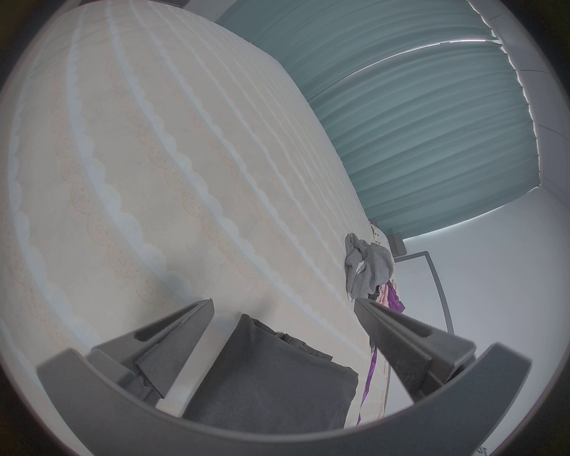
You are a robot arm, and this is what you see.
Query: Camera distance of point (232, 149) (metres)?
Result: 0.194
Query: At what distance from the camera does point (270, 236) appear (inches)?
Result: 8.1
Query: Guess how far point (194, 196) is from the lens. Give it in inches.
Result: 5.4
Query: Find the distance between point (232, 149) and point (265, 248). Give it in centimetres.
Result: 14.2
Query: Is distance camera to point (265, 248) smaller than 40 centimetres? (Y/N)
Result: Y
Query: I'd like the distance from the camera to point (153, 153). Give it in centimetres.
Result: 10.9
